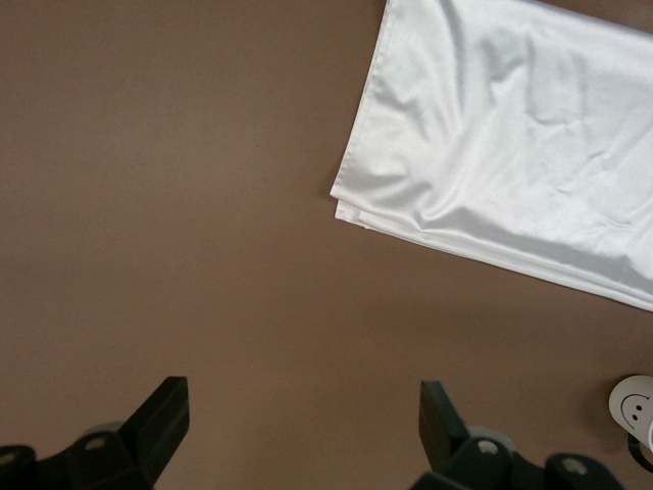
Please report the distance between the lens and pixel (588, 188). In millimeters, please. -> 556
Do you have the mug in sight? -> yes
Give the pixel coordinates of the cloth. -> (530, 133)
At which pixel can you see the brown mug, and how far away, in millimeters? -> no brown mug in view
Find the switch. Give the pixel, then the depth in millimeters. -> not visible
